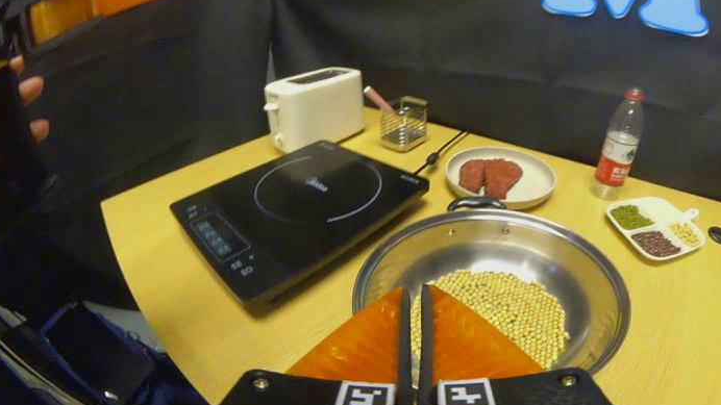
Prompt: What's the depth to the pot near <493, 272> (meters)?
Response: 0.360 meters

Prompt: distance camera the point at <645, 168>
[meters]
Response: 0.495 meters

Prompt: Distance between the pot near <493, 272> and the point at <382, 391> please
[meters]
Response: 0.327 meters

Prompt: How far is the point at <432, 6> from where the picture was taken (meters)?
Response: 0.643 meters

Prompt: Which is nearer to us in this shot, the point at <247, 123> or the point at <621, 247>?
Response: the point at <621, 247>

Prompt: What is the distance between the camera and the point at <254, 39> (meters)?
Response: 0.971 meters

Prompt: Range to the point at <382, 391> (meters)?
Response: 0.071 meters

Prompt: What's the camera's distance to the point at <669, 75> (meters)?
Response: 0.376 meters

